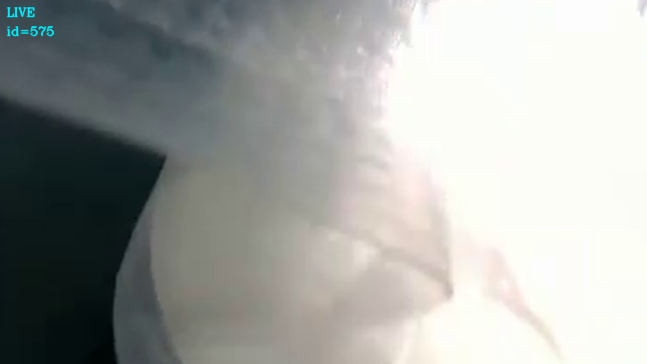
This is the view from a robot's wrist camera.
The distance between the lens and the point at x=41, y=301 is 9.7 in.
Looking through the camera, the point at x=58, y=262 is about 10.1 in away.
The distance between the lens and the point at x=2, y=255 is 10.1 in.
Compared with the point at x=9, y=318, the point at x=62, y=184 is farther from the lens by 1.6 in.
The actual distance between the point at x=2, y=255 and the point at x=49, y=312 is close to 1.4 in.
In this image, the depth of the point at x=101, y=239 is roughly 10.5 in.
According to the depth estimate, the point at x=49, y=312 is 9.6 in from the camera.
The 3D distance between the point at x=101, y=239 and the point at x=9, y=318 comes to 1.9 in.
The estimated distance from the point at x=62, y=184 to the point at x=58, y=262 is 1.6 in.
